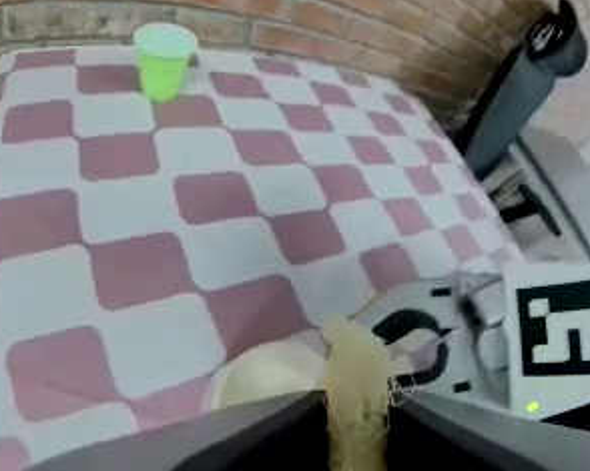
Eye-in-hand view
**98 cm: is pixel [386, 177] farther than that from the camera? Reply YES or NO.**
NO

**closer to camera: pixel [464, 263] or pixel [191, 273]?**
Pixel [191, 273]

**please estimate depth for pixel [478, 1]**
Approx. 49.3 cm

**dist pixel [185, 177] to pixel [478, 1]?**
Approx. 69.8 cm

